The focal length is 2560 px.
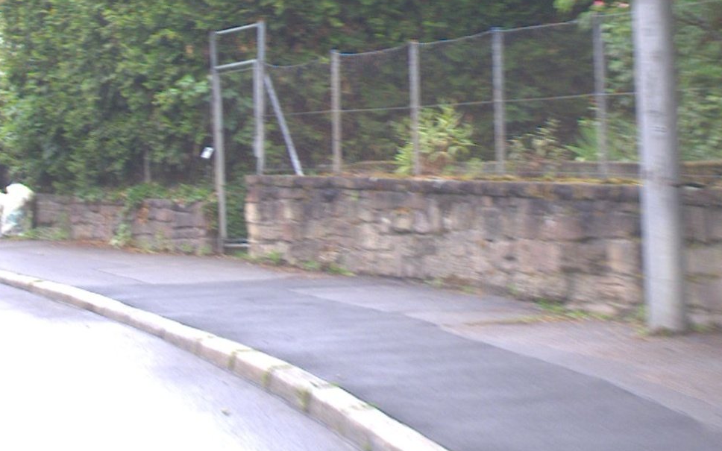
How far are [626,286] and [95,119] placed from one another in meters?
13.0

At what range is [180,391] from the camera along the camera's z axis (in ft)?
43.7

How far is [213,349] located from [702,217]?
10.2 feet

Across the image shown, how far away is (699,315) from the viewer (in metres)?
13.9

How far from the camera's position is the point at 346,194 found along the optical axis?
69.7 feet

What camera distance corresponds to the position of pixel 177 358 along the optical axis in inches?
596

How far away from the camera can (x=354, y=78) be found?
82.6ft

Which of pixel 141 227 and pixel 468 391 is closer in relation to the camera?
pixel 468 391

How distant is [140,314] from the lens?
56.8 ft

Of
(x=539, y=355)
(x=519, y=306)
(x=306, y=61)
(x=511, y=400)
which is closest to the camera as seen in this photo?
(x=511, y=400)

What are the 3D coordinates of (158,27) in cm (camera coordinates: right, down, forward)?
(-203, -197, 2555)

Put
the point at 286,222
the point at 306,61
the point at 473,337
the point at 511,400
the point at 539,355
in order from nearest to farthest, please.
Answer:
1. the point at 511,400
2. the point at 539,355
3. the point at 473,337
4. the point at 286,222
5. the point at 306,61

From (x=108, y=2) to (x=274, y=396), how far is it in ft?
46.1

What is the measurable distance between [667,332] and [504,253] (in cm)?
343

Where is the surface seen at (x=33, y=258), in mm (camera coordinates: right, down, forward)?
(-3061, 304, 23809)

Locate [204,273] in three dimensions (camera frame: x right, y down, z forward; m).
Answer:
(-1.29, 0.39, 21.18)

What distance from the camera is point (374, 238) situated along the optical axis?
2059 cm

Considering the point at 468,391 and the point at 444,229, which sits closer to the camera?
the point at 468,391

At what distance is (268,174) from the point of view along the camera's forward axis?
2466 centimetres

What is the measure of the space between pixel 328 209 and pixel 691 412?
10.7 metres

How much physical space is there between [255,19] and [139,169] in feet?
9.08

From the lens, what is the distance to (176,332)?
16.4m
